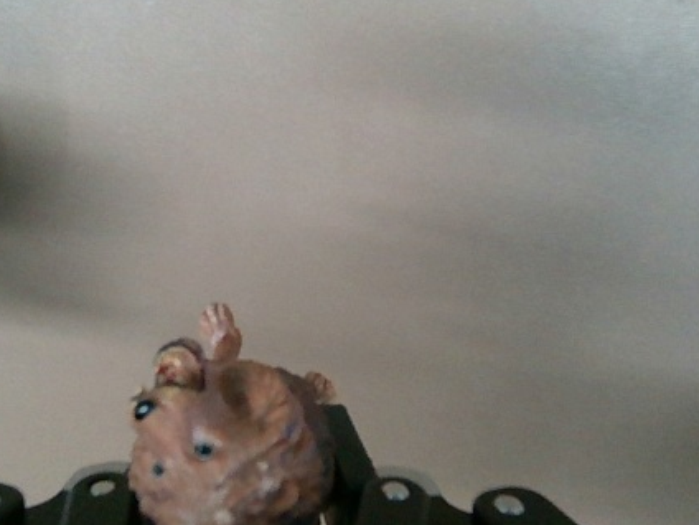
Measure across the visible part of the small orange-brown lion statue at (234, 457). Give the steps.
Physical size ≈ 3.5 cm
Edge pixels: (131, 457), (333, 457)
Apparent size = 333 - 131 = 202 px
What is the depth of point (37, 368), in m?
0.355
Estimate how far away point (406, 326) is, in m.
0.341
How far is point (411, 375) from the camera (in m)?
0.351
